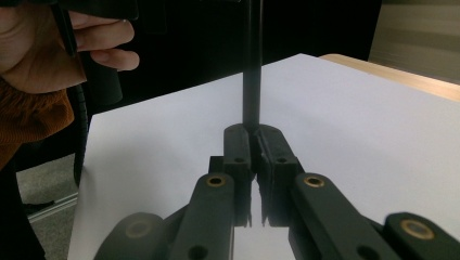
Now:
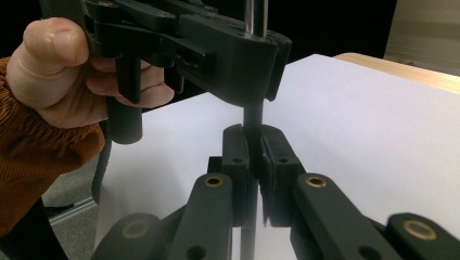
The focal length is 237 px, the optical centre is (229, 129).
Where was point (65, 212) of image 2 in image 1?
[45, 210]
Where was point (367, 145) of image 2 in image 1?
[347, 139]
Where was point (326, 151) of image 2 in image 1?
[308, 144]
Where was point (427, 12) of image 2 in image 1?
[410, 21]
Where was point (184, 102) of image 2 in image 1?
[171, 96]
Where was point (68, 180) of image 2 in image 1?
[50, 176]
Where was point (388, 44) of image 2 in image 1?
[372, 50]
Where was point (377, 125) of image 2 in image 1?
[357, 121]
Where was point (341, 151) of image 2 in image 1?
[322, 144]
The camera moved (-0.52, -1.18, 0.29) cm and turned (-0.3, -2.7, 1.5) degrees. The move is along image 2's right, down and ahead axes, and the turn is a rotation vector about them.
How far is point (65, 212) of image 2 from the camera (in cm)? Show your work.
Same point in image 1: (45, 210)
Lens distortion: small
Corrected for the turn = (45, 210) rotated by (0.3, 2.7, -1.5) degrees = (65, 210)
Parallax in y = 210 - 212 = -2 px, too small to triangulate
Depth by eye ≈ 132.4 cm
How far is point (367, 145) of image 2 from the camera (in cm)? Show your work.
Same point in image 1: (347, 139)
Lens distortion: small
Corrected for the turn = (347, 139) rotated by (0.3, 2.7, -1.5) degrees = (361, 135)
Parallax in y = 135 - 145 = -10 px
Pixels from centre = 135 - 129 = 6 px
Depth = (focal length · move down - pixels from centre · move ahead) / parallax = (237 · (-1.18) - 6 · 0.29) / (-10) = (-279.66 - 1.74) / (-10) = -281.4 / (-10) = 28.1 cm
